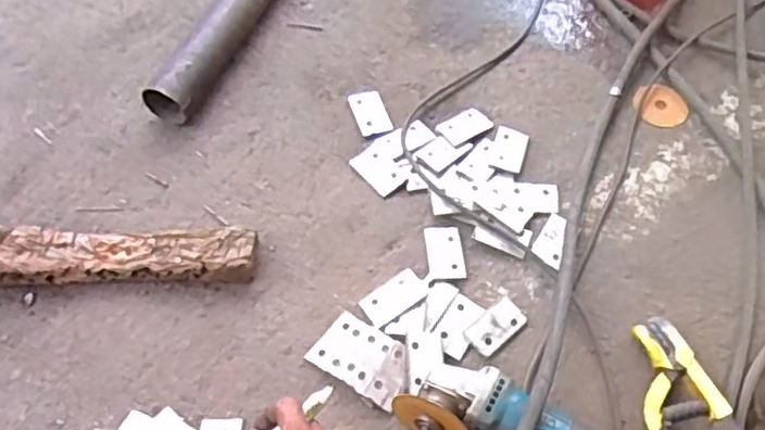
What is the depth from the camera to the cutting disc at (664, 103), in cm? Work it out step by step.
Edge pixels: (633, 105), (687, 105)
Physical size across the line of sight ≈ 7.5 cm
Size in pixels = 687 − 633 = 54 px
Focal length ≈ 700 px
Depth = focal length × physical size ÷ size in pixels = 700 × 7.5 ÷ 54 = 97.2 cm
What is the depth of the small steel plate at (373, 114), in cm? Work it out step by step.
Edge pixels: (360, 92), (379, 135)
Physical size across the line of sight ≈ 6.3 cm
Size in pixels = √((379 − 360)² + (135 − 92)²) = 47 px
Depth = focal length × physical size ÷ size in pixels = 700 × 6.3 ÷ 47 = 93.8 cm
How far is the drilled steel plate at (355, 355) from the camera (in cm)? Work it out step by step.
Edge pixels: (320, 337), (404, 390)
Physical size across the line of sight ≈ 10.5 cm
Size in pixels = √((404 − 320)² + (390 − 337)²) = 99 px
Depth = focal length × physical size ÷ size in pixels = 700 × 10.5 ÷ 99 = 74.2 cm
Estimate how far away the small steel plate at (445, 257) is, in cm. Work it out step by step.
Edge pixels: (445, 226), (445, 280)
Physical size across the line of sight ≈ 6.3 cm
Size in pixels = 280 − 226 = 54 px
Depth = focal length × physical size ÷ size in pixels = 700 × 6.3 ÷ 54 = 81.7 cm
